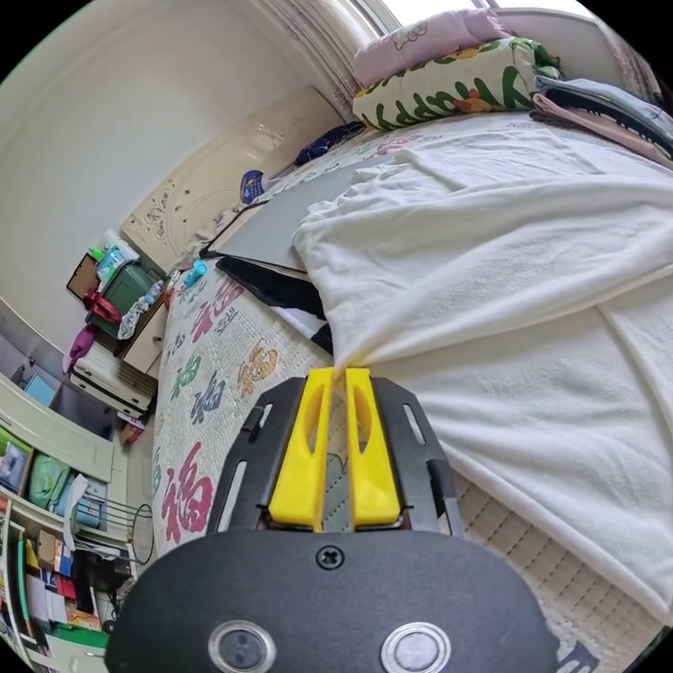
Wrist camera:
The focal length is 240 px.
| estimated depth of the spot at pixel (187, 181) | 1745 millimeters |
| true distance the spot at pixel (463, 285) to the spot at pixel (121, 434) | 3055 millimeters |
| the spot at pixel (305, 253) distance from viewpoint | 396 millimeters |
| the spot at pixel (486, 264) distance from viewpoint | 197 millimeters |
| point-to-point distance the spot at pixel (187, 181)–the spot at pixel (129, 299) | 1166 millimeters |
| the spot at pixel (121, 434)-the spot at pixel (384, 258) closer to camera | the spot at pixel (384, 258) |
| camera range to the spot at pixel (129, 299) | 1551 millimeters |
